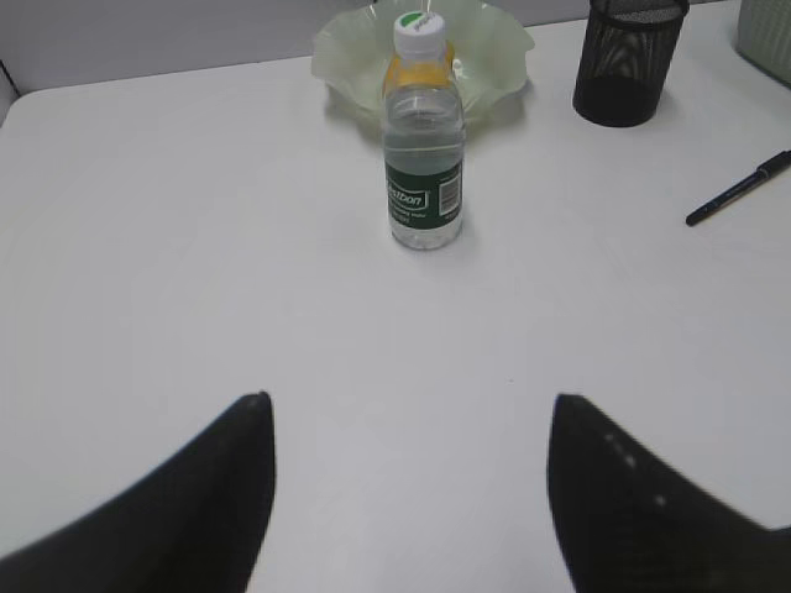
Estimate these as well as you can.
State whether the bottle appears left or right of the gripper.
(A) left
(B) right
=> (B) right
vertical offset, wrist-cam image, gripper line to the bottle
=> up by 0.6 centimetres
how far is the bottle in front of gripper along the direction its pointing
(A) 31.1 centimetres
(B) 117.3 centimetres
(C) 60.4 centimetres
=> (A) 31.1 centimetres
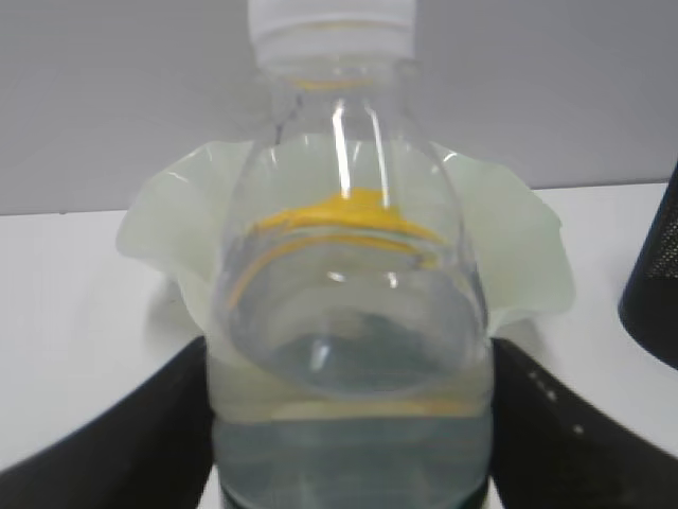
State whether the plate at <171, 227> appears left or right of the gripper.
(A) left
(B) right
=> (A) left
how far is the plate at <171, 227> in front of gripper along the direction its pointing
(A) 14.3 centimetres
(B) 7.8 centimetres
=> (A) 14.3 centimetres
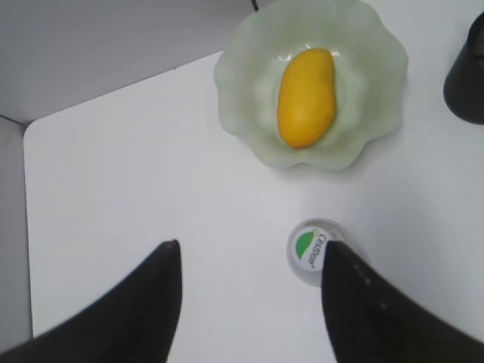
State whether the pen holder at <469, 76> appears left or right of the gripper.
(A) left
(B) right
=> (B) right
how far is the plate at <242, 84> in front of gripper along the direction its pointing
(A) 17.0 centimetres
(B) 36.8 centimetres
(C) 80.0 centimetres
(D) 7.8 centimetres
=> (B) 36.8 centimetres
